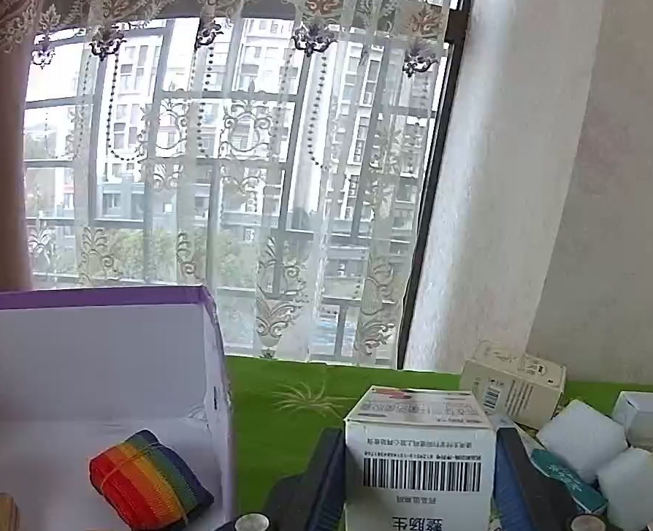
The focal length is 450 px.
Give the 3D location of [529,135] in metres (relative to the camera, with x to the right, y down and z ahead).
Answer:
(0.241, -0.168, 0.500)

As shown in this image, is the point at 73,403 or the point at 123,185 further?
the point at 123,185

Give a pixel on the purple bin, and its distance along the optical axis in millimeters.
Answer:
[60,331], 294 millimeters

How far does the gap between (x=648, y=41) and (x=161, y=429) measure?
593 mm

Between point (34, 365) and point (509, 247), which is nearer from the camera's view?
point (34, 365)

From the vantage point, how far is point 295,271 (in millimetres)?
812

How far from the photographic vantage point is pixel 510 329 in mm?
498

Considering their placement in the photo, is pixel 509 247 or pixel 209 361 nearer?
pixel 209 361

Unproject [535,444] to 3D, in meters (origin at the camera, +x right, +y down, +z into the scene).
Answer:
(0.158, 0.137, 0.299)

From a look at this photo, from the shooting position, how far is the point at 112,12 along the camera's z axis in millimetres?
635

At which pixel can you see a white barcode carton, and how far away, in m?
[418,470], 0.101 m

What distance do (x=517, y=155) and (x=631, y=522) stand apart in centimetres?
45.1

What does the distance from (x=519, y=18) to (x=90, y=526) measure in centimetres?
76.6

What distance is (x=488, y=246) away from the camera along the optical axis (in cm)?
61.1

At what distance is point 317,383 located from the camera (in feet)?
1.373

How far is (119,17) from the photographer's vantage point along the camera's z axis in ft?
2.099

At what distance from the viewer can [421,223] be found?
99.3 centimetres

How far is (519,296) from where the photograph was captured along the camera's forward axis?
19.10 inches

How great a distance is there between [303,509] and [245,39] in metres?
0.744
